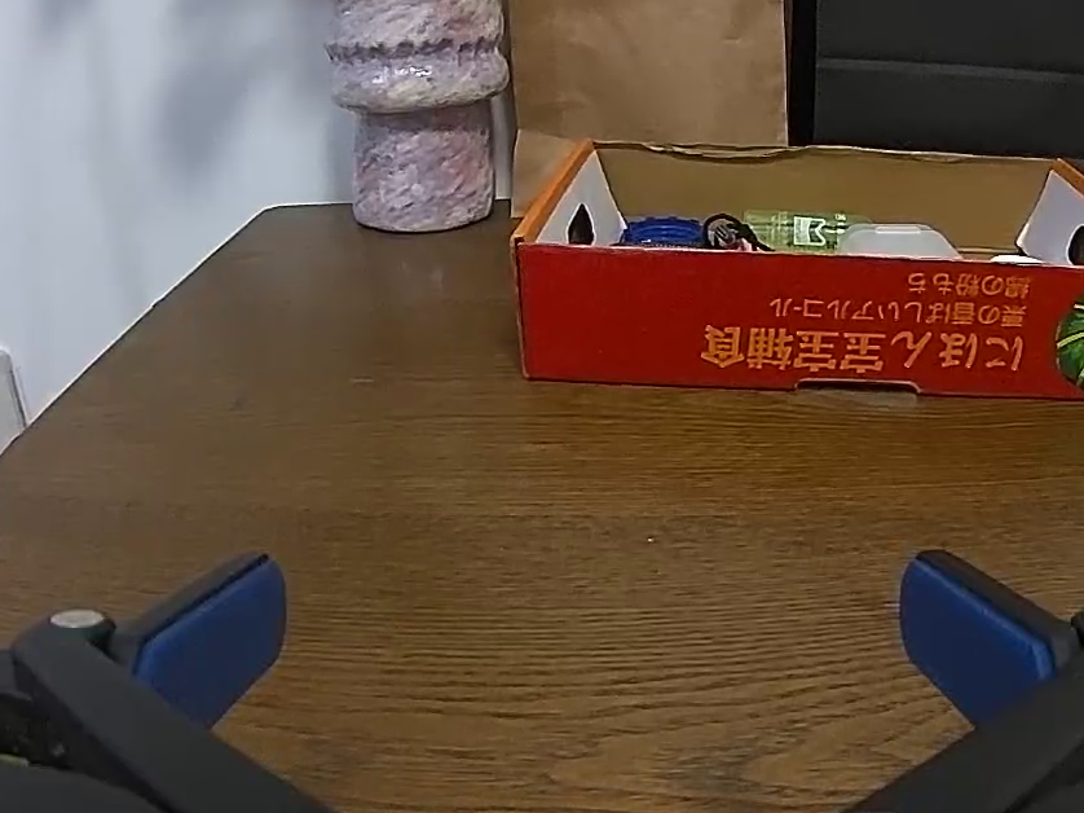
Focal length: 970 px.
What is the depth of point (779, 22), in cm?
67.3
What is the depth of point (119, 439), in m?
0.420
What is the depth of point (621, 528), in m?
0.355
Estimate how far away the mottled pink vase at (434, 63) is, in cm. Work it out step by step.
True size ~ 12.1 cm
Opposite edges: (334, 72), (503, 58)
Size in pixels = sqrt((503 - 334)**2 + (72 - 58)**2) = 170 px
Depth = focal length * true size / size in pixels = 970 * 12.1 / 170 = 69.0 cm
